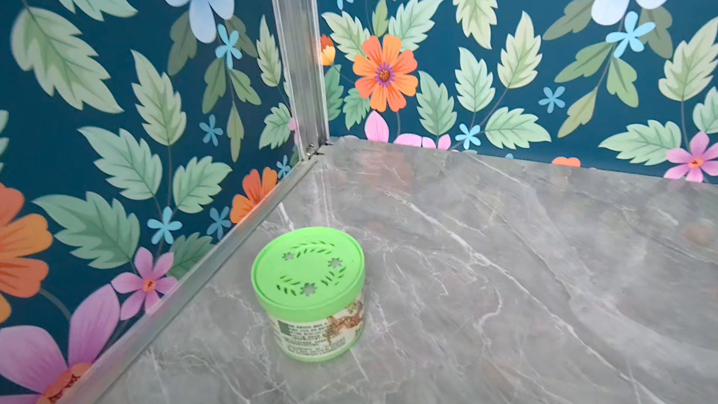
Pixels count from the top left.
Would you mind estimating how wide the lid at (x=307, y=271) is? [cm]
6.7 cm
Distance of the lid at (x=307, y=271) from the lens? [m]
0.214 m
